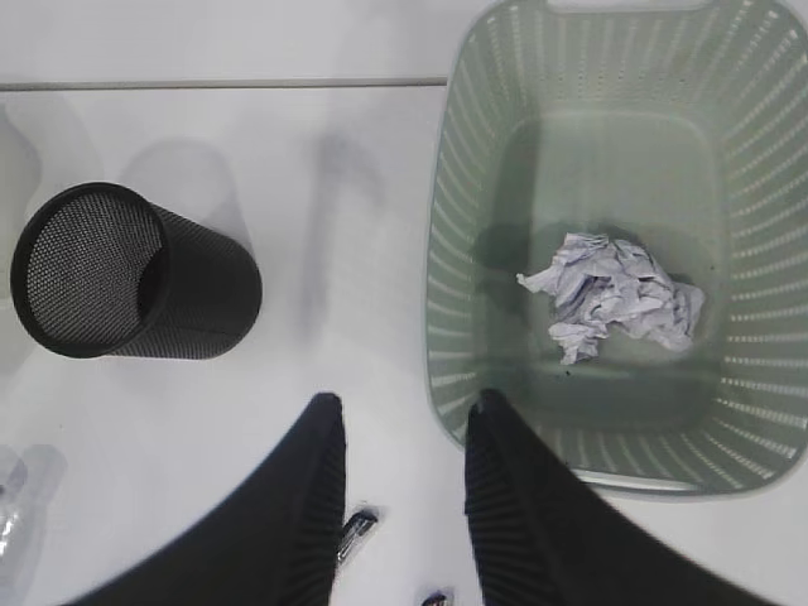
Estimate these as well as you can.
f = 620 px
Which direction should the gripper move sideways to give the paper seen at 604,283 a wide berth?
left
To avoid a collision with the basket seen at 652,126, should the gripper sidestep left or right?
left
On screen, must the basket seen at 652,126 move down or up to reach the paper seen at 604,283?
down
